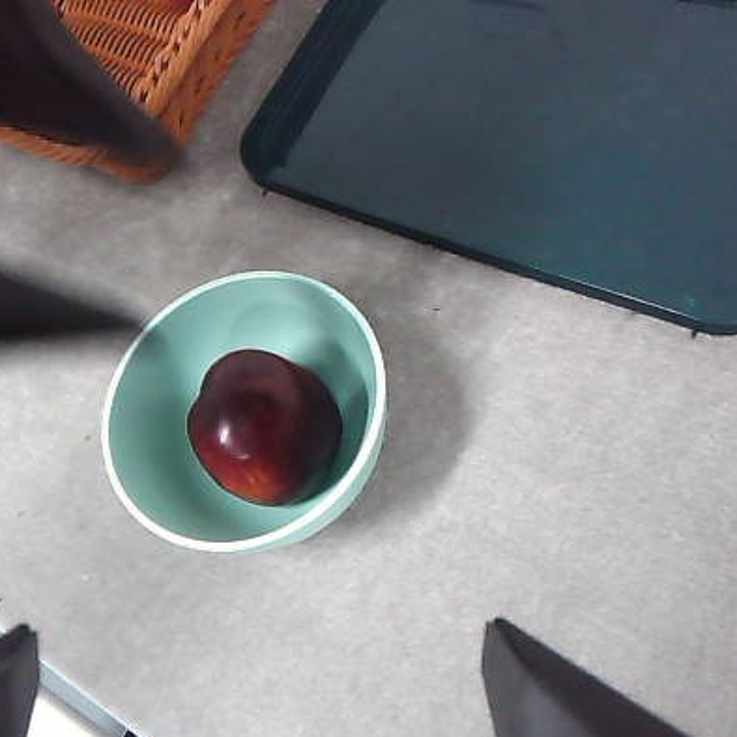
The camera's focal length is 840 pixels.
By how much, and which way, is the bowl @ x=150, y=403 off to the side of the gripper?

Left: 50 millimetres

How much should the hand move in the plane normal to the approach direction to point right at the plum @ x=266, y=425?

Right: 2 millimetres and down: 36 millimetres

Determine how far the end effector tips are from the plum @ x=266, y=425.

About 199 millimetres

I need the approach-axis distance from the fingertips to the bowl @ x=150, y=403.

About 256 millimetres

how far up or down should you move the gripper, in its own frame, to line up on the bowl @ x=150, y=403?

Down: 47 millimetres

